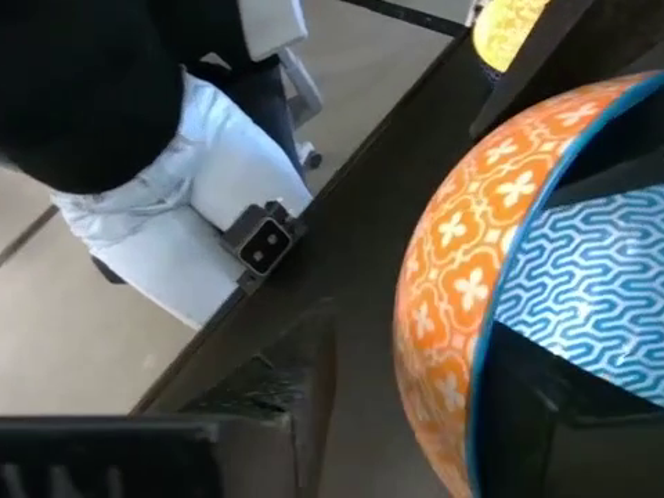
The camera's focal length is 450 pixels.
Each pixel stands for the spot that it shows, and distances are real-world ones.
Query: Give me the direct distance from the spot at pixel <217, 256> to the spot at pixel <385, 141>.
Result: 23.6 in.
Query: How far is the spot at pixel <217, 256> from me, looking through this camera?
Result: 37.3 in.
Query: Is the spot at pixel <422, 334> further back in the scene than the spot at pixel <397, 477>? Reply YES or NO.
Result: NO.
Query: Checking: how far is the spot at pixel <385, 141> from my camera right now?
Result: 17.1 in.
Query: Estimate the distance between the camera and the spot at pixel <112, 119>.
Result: 30.4 in.
